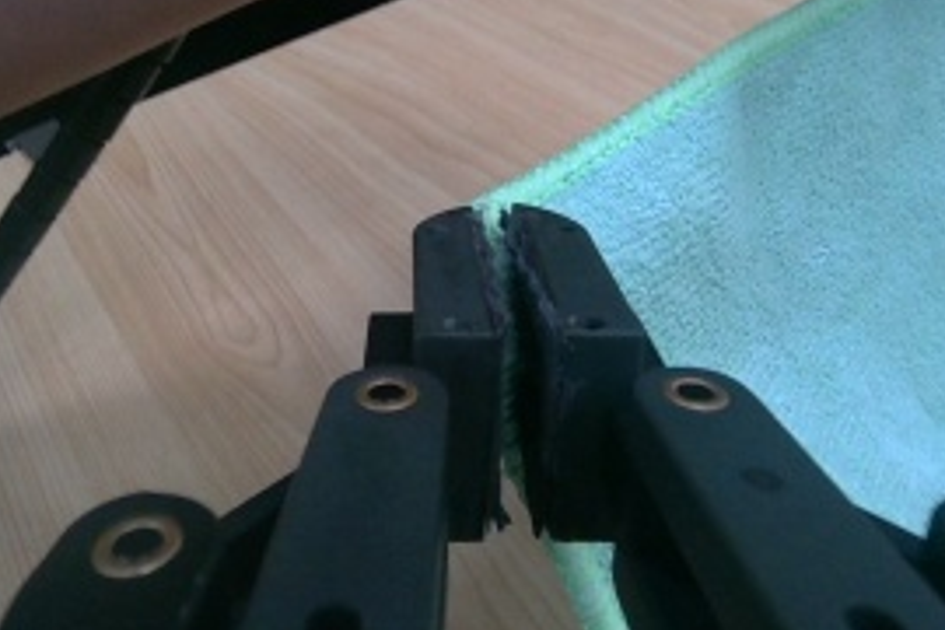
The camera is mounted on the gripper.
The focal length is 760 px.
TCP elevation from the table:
118 mm.
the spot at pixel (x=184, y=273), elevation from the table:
0 mm.
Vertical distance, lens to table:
199 mm.
